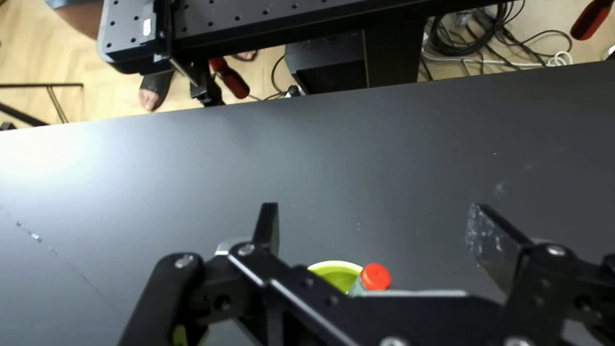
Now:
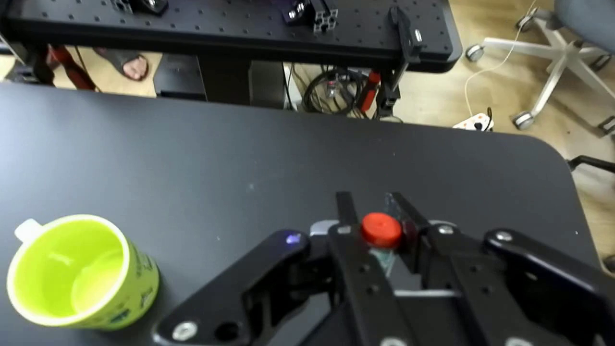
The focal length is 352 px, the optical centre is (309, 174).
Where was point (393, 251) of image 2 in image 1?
on the gripper
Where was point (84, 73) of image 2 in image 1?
[239, 77]
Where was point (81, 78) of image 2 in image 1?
[239, 83]
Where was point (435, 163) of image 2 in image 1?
out of view
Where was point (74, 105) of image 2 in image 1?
[254, 122]
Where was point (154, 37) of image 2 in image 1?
[331, 16]
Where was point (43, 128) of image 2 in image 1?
[235, 154]
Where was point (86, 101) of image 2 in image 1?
[267, 112]
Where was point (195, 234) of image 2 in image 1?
[445, 259]
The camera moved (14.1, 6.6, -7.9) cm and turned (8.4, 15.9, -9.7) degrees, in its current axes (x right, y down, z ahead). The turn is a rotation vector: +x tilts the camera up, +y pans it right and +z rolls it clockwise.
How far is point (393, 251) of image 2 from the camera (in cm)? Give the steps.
In image 1: it moves with the camera, so can't triangulate
Depth by eye ≈ 15.4 cm
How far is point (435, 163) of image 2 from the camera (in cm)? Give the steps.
In image 1: out of view, so can't triangulate
Depth by eye ≈ 47.3 cm
